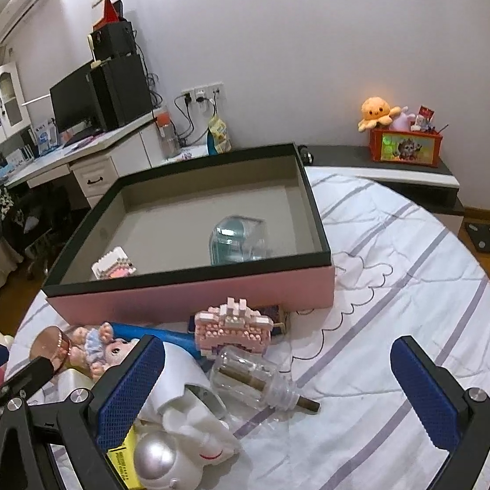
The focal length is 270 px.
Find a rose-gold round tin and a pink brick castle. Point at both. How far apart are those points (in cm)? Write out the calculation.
Rose-gold round tin: at (50, 347), depth ≈ 15.3 cm
Pink brick castle: at (236, 329), depth ≈ 16.5 cm
Offset in the image plane ≈ 15.9 cm
Depth offset = 16.5 - 15.3 = 1.2 cm
Distance = √(offset in the image plane² + depth offset²) = √(15.9² + 1.2²) = 15.9 cm
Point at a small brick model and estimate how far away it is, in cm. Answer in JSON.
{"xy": [114, 263], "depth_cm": 24.8}
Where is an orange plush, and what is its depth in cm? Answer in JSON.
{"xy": [376, 111], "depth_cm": 98.2}
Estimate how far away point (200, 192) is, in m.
0.38
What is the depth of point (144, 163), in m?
1.19
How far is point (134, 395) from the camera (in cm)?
7.6
